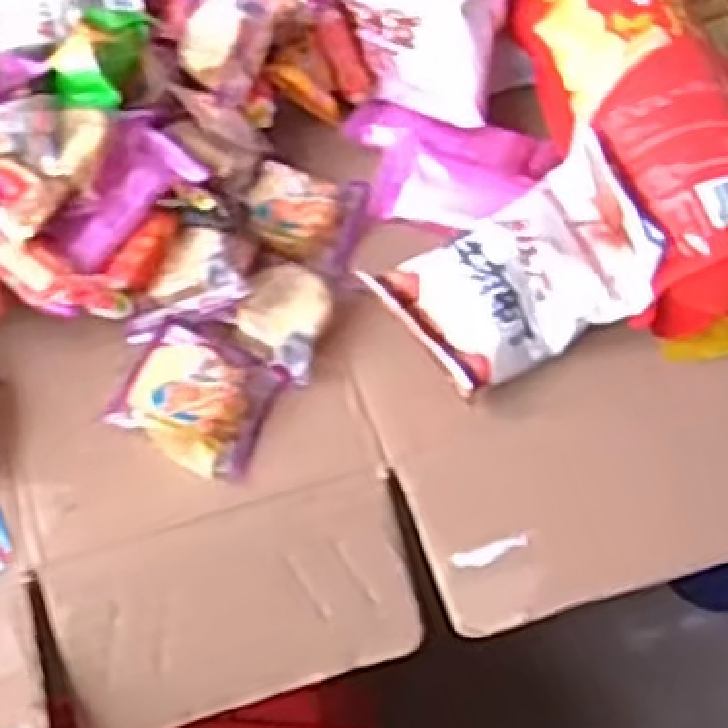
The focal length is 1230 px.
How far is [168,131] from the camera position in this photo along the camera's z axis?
54.3cm

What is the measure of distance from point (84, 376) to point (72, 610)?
94mm

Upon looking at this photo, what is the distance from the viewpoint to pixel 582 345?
523 millimetres

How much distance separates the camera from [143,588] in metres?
0.482

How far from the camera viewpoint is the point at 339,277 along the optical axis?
54.1cm

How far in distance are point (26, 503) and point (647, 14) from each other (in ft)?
1.092

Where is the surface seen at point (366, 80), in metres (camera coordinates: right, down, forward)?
(0.001, -0.140, 0.595)

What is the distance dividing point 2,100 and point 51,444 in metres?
0.148

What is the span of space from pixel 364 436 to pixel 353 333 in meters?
0.048

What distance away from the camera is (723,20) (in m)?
0.618

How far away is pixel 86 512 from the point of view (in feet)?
1.584

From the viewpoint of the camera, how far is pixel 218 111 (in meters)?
0.542

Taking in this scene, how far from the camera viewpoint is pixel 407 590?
50.2 centimetres

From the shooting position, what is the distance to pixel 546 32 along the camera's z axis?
557 mm

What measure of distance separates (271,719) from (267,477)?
0.887 ft

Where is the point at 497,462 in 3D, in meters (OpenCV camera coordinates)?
(0.054, 0.039, 0.503)

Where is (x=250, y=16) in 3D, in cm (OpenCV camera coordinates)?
(-5.1, -15.6, 54.0)

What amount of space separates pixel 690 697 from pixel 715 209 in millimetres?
577
